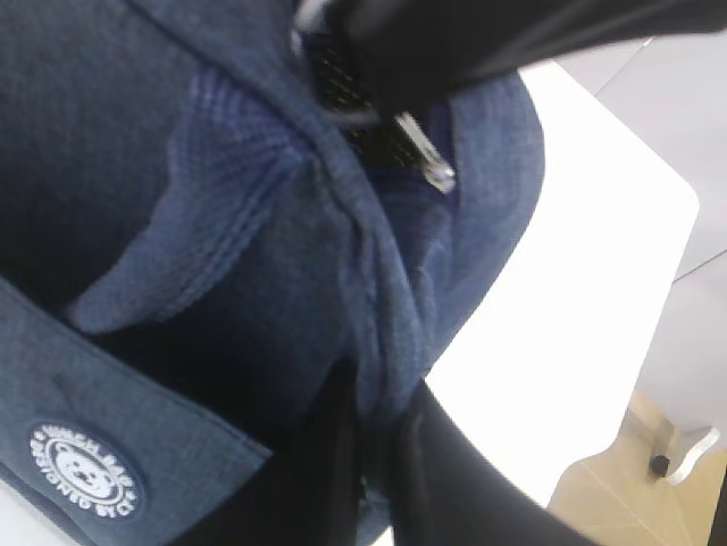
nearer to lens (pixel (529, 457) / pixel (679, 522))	pixel (529, 457)
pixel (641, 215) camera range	22 inches
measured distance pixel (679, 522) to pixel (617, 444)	10 inches
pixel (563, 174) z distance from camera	21 inches
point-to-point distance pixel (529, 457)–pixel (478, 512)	12 inches
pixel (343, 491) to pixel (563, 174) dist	20 inches
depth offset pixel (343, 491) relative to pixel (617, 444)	-55 inches
